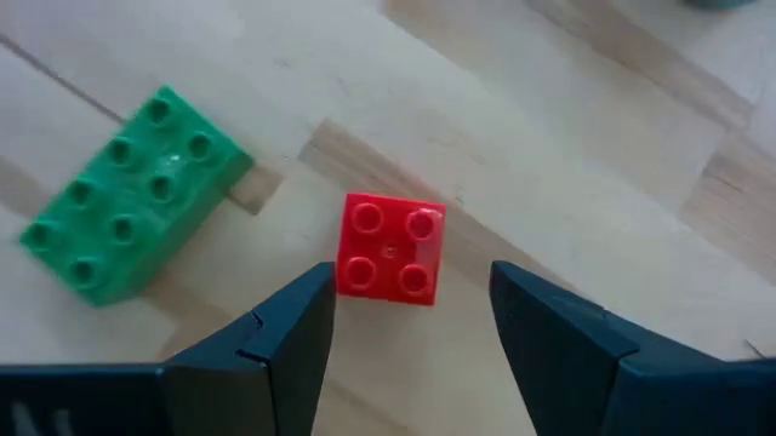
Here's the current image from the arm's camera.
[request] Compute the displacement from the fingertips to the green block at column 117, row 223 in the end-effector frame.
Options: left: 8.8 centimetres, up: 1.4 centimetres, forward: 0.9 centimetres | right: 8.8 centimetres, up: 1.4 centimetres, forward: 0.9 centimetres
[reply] left: 8.8 centimetres, up: 1.4 centimetres, forward: 0.9 centimetres
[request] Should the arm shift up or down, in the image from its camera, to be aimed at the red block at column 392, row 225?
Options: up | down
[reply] up
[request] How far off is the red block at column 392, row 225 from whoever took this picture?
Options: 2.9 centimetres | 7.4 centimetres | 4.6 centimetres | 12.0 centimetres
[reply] 12.0 centimetres
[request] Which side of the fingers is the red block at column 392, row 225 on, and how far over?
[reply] left: 0.9 centimetres
